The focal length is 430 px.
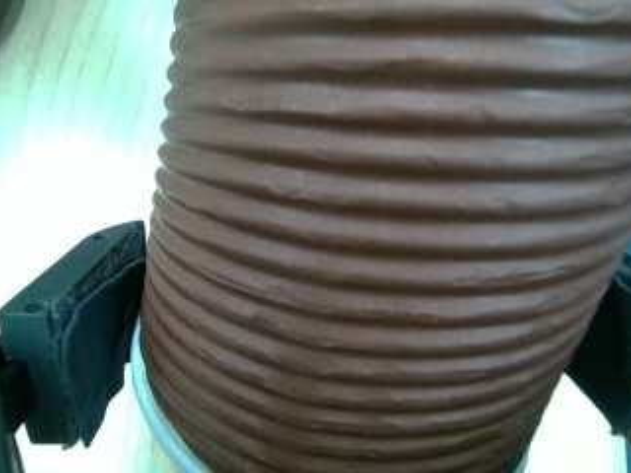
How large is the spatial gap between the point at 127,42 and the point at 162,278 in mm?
125

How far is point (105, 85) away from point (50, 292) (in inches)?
4.23

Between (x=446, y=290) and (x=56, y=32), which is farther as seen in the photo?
(x=56, y=32)

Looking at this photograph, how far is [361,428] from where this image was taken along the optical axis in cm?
5.4

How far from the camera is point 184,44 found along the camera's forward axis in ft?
0.195

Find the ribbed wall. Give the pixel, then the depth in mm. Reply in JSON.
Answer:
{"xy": [420, 245], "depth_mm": 48}

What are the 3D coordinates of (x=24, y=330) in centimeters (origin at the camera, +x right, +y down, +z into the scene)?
(-4.3, 1.4, 6.0)

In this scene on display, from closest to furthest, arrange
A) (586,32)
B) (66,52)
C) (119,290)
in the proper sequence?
1. (586,32)
2. (119,290)
3. (66,52)

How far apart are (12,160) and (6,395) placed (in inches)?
4.12

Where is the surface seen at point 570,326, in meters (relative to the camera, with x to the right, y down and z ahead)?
(0.034, 0.012, 0.060)

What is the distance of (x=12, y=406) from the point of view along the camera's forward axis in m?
0.059

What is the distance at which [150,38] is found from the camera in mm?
154

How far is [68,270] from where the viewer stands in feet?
0.233

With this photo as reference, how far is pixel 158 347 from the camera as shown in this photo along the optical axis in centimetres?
6.8

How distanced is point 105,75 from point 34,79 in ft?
0.077

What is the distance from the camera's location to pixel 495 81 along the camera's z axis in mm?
44

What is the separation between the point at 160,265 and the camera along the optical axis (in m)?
0.065

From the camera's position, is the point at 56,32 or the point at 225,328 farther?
the point at 56,32
